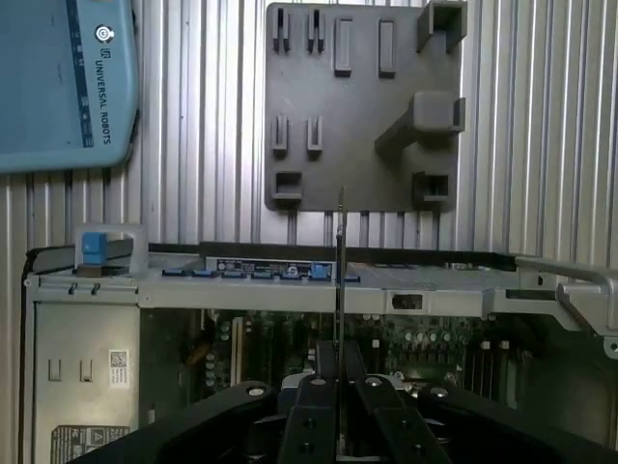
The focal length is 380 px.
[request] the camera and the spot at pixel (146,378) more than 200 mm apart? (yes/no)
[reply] yes
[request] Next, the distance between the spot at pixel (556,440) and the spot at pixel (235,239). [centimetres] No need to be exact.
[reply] approximately 36 cm
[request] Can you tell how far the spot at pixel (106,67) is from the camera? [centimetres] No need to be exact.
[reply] approximately 36 cm
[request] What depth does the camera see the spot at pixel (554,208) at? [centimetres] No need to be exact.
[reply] approximately 43 cm
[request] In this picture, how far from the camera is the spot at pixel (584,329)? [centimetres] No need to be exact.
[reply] approximately 27 cm
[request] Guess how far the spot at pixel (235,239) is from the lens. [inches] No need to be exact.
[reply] approximately 16 in
